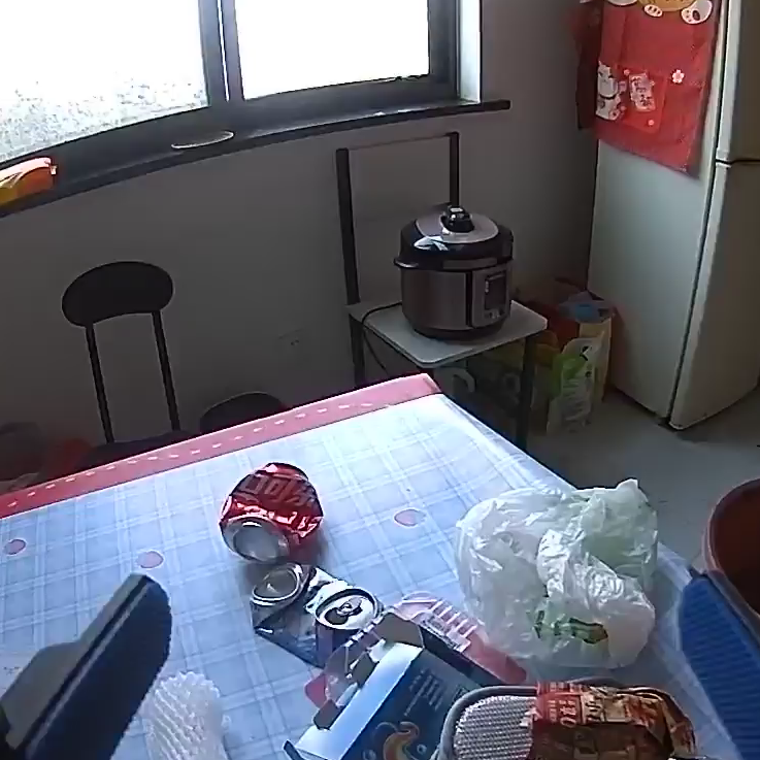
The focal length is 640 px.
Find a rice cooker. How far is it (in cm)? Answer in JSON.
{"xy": [453, 262], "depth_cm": 139.7}
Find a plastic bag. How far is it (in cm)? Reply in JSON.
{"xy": [550, 564], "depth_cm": 47.9}
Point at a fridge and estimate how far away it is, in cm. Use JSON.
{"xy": [687, 257], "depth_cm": 161.8}
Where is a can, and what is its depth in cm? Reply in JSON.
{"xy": [269, 514], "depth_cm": 58.0}
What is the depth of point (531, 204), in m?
1.91
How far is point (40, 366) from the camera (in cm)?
130.6
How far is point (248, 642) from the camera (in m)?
0.52
